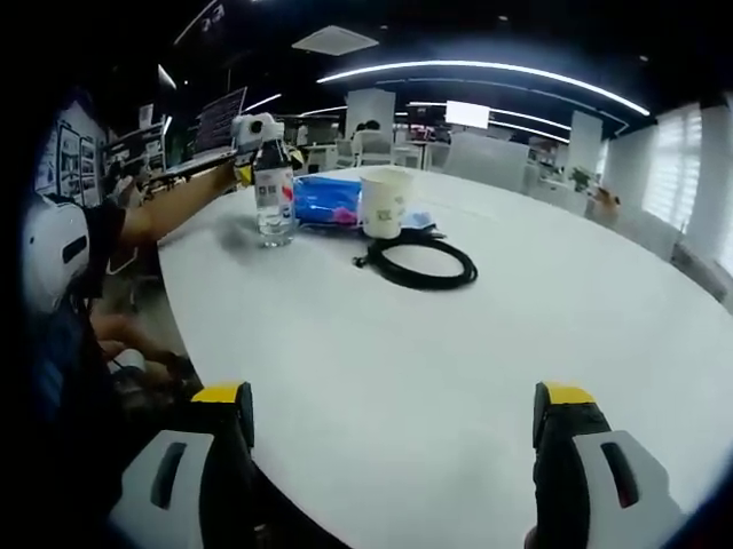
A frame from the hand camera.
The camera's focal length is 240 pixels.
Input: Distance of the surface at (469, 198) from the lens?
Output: 72 cm.
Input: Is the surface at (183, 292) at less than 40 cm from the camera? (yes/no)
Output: Yes.
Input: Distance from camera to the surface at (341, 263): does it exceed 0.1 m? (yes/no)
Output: Yes.
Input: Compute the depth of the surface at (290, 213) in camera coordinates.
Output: 32 cm.
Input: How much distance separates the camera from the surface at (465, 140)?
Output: 111 cm.
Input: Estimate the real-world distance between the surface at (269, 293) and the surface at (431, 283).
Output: 18 cm.
